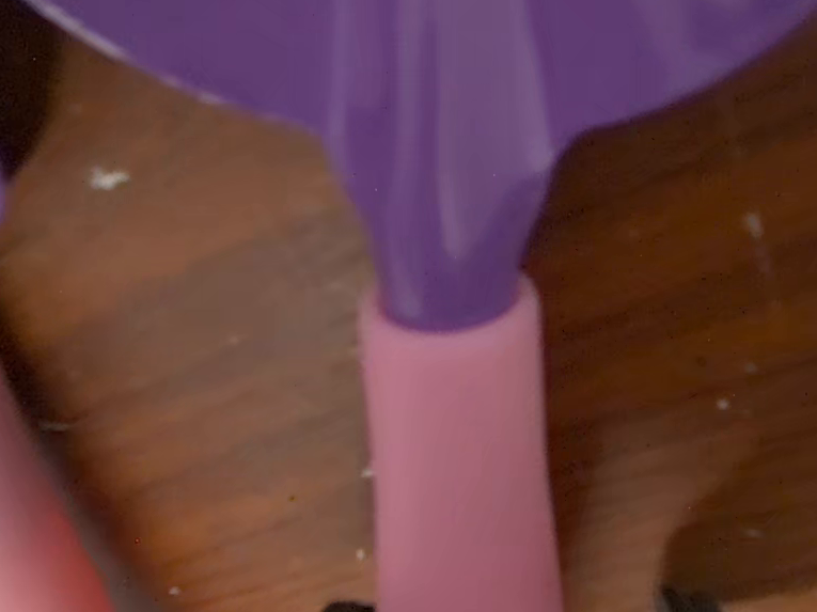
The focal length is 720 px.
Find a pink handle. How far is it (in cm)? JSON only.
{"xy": [454, 387], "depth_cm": 7.2}
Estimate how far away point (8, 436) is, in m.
0.10
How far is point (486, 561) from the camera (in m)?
0.08
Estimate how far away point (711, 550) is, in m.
0.10
